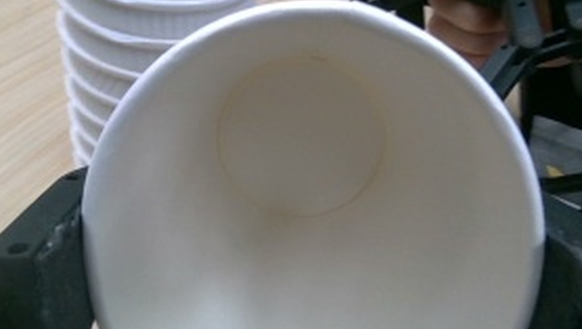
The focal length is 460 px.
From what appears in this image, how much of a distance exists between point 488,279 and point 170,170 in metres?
0.06

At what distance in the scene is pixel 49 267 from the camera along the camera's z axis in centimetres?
6.5

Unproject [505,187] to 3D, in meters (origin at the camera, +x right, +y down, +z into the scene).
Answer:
(0.035, 0.004, 0.080)

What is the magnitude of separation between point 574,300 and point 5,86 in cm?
32.5

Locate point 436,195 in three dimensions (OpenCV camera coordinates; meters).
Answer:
(0.029, 0.006, 0.096)

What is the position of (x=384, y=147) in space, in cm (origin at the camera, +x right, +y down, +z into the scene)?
(2.3, -0.4, 11.7)

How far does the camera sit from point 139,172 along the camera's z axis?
8.4 centimetres

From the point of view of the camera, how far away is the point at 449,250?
0.09 metres

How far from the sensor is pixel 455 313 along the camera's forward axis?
0.09m

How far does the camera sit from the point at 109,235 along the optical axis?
0.259 ft

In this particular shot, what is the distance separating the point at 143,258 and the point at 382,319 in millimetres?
50

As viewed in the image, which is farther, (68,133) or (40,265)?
(68,133)

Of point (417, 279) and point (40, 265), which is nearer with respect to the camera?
point (40, 265)

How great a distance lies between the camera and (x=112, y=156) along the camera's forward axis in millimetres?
73

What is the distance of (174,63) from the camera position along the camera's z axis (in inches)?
2.76

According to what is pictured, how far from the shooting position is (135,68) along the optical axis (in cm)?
15.7

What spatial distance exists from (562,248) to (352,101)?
5.3 centimetres

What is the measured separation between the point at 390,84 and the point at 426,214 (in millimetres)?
28

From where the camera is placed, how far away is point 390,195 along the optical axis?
112 millimetres

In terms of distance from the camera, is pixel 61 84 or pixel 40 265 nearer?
pixel 40 265

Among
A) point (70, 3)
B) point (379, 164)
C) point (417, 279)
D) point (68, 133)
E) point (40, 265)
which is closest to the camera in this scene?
point (40, 265)

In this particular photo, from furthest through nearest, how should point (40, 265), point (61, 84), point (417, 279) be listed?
point (61, 84) → point (417, 279) → point (40, 265)
